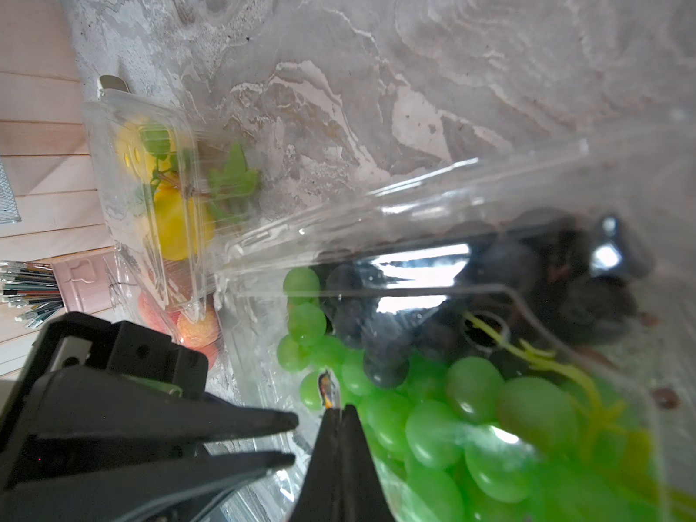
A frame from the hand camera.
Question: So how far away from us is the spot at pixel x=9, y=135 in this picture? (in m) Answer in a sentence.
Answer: In camera coordinates, the spot at pixel x=9, y=135 has a depth of 0.494 m.

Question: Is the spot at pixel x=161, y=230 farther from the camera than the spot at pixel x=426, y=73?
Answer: Yep

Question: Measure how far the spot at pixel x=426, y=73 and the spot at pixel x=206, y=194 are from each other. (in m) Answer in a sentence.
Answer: The spot at pixel x=426, y=73 and the spot at pixel x=206, y=194 are 0.181 m apart.

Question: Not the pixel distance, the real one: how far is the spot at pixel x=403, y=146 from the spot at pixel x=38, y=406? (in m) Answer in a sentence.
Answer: The actual distance between the spot at pixel x=403, y=146 and the spot at pixel x=38, y=406 is close to 0.154 m.

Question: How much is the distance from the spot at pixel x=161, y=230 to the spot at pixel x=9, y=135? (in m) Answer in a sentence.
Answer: Going straight from the spot at pixel x=161, y=230 to the spot at pixel x=9, y=135 covers 0.555 m.

